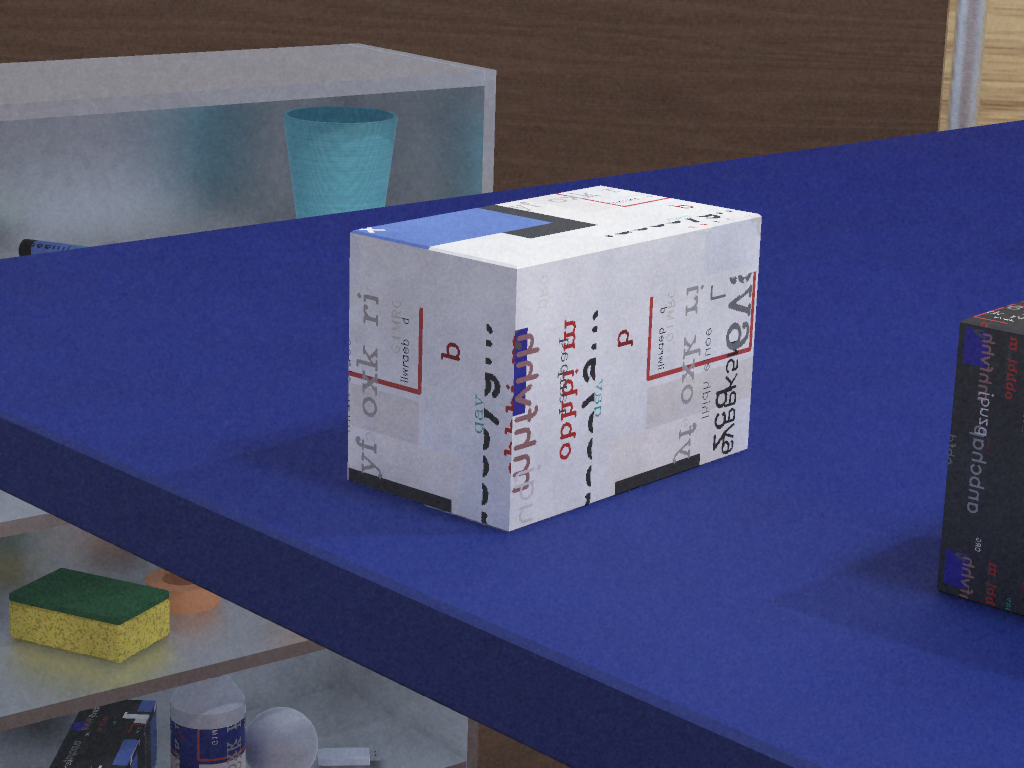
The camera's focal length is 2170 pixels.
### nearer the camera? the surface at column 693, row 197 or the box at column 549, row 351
the box at column 549, row 351

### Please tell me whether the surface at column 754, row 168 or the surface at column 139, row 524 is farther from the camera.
the surface at column 754, row 168

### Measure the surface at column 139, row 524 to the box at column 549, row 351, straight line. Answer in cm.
approx. 14.9cm

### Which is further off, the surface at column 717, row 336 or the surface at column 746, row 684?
the surface at column 717, row 336

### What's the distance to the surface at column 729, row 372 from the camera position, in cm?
approx. 70.4cm

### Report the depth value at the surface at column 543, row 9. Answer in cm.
approx. 306.0cm

